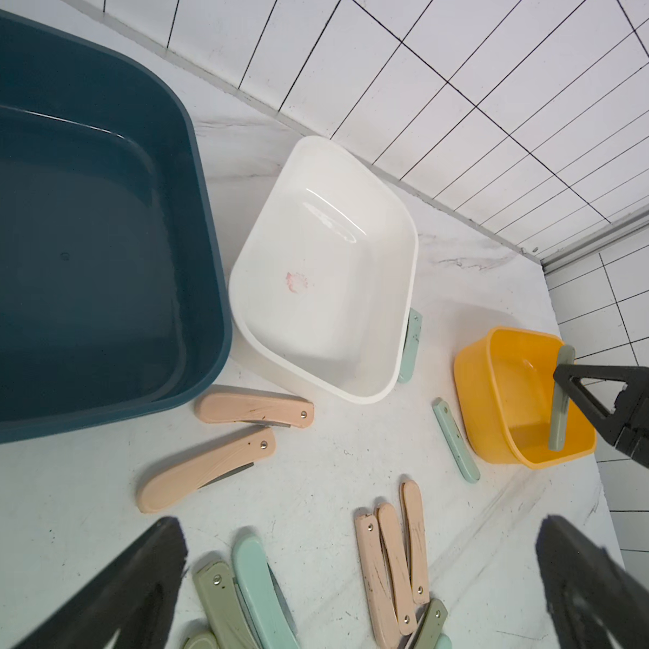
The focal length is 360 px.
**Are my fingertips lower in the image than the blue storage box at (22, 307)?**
Yes.

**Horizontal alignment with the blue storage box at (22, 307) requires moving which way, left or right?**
Left.

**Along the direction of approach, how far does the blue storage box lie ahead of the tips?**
About 14.8 cm.

